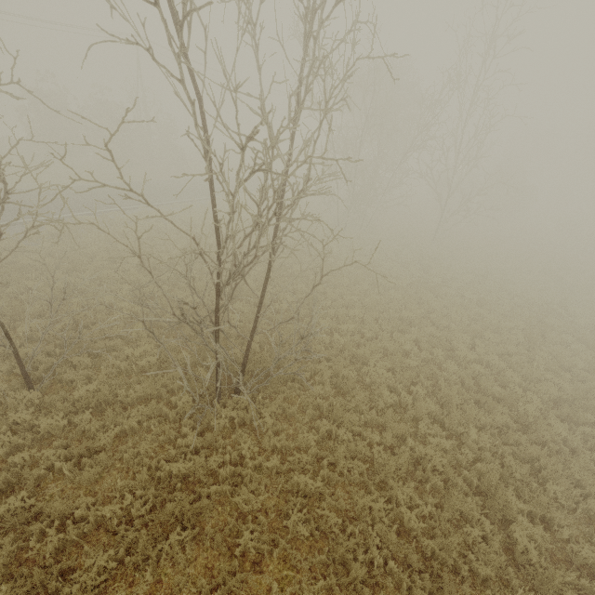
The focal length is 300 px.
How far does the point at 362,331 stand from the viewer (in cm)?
1240

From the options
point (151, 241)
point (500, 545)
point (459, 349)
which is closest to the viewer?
point (500, 545)

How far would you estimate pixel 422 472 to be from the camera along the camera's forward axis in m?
7.37

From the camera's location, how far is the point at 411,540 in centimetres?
577

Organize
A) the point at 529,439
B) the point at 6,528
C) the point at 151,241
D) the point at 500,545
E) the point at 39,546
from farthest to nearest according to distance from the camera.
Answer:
the point at 151,241 > the point at 529,439 > the point at 500,545 > the point at 6,528 > the point at 39,546

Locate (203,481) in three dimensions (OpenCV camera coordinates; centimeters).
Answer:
(-214, 416, 674)

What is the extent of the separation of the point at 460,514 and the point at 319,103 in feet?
31.0

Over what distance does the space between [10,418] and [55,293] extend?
5.84 metres

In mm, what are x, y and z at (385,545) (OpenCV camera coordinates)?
(1727, 4870, 5848)

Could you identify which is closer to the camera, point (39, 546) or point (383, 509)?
point (39, 546)

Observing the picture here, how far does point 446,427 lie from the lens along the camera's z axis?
28.2 feet

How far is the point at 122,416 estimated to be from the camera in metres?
7.65

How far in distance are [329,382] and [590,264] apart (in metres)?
27.9

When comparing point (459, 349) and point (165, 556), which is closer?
point (165, 556)

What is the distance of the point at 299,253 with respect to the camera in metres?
18.3

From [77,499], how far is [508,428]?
35.3ft

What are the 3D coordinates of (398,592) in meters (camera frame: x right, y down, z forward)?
(1.88, 5.50, 5.54)

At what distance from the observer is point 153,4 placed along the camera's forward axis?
3.93 metres

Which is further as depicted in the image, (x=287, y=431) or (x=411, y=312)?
(x=411, y=312)

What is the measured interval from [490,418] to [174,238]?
17477 mm
